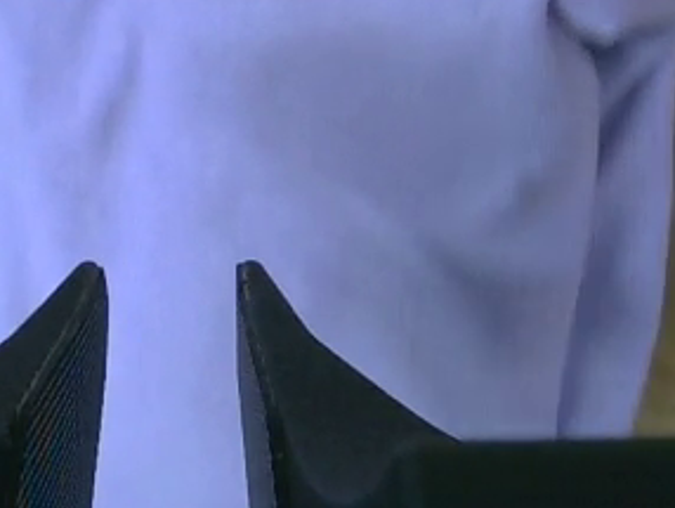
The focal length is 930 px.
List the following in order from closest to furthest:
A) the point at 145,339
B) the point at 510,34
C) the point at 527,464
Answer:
the point at 527,464
the point at 510,34
the point at 145,339

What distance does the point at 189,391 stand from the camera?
226 millimetres

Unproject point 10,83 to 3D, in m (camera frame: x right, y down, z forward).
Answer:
(-0.085, -0.044, 0.230)

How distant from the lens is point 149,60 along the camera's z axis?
20.6 cm

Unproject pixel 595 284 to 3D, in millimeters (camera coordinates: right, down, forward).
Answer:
(46, 5, 179)

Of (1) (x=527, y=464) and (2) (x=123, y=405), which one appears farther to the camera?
(2) (x=123, y=405)

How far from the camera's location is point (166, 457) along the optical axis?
0.234 m

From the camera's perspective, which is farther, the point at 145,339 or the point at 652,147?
the point at 145,339

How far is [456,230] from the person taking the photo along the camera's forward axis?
185 mm

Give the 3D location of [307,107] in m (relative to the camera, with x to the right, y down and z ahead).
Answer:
(-0.006, -0.030, 0.192)

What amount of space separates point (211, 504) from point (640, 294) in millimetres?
116

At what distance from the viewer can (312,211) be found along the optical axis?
198 mm

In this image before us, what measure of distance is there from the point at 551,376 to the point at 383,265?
38 millimetres

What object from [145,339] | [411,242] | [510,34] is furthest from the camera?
[145,339]

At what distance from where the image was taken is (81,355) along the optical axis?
0.377 feet

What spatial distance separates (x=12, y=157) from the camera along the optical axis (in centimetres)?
23.6

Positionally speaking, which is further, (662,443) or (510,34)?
(510,34)

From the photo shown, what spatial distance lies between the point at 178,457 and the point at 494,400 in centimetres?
8.5

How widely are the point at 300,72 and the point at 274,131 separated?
0.014 metres

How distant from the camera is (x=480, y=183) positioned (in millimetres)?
179

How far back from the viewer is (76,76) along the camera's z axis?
8.64 inches

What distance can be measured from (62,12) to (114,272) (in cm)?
6.6

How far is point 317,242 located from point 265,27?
47 millimetres
